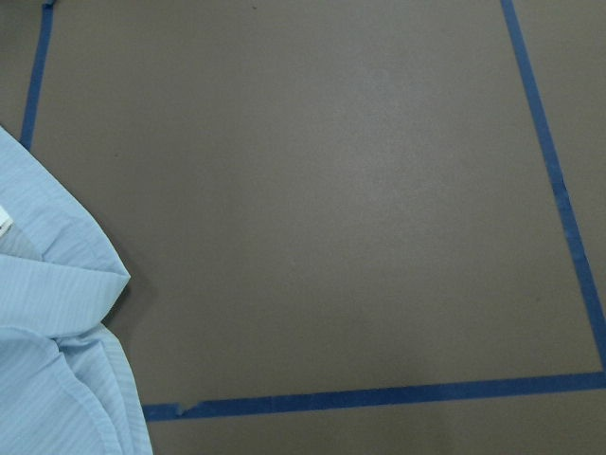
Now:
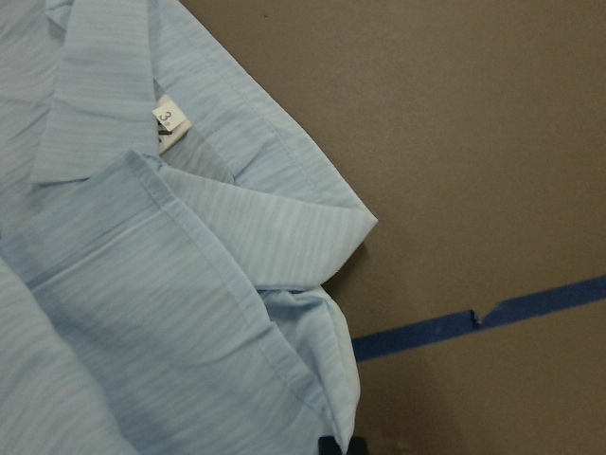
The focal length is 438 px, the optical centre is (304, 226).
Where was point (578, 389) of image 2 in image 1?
out of view
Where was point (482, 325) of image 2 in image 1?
[182, 416]
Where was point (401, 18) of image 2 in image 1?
[209, 173]
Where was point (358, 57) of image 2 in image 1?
[168, 199]
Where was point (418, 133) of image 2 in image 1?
[189, 265]
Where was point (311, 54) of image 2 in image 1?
[137, 191]
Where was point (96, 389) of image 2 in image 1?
out of view
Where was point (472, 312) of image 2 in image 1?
[176, 405]
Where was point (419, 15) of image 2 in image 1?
[223, 172]
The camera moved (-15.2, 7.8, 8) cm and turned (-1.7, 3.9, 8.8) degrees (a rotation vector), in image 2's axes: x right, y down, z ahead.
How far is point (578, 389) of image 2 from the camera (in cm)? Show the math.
In image 1: out of view, so can't triangulate
Depth by eye ≈ 17.7 cm
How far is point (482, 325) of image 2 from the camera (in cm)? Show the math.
In image 1: (182, 416)
Lens distortion: small
Corrected for the turn = (182, 416) rotated by (1.7, -3.9, -8.8) degrees = (181, 423)
Parallax in x = 181 − 482 = -301 px
Pixels from centre = 181 − 304 = -123 px
Depth = (focal length × move right − pixels from centre × move ahead) ÷ parallax = (438 × (-15.2) − (-123) × 8) ÷ (-301) = (-6657.6 − (-984)) ÷ (-301) = -5673.6 ÷ (-301) = 18.8 cm
